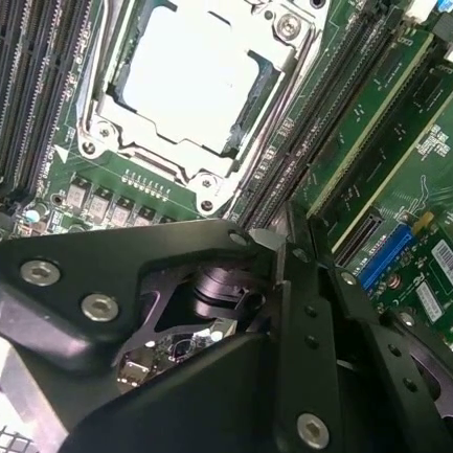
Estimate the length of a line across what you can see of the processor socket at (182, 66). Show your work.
True span ≈ 6.9 cm
Endpoints: (114, 33), (282, 116)
Apparent span = √((282 - 114)² + (116 - 33)²) = 187 px
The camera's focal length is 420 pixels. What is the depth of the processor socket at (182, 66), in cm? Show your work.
Depth = focal length · true span / apparent span = 420 · 6.9 / 187 = 15.5 cm
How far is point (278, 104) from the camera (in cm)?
16.4
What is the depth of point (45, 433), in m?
0.07
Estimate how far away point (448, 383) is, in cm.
10.5
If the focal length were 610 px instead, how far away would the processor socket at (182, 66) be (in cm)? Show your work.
Depth = focal length · true span / apparent span = 610 · 6.9 / 187 = 22.5 cm
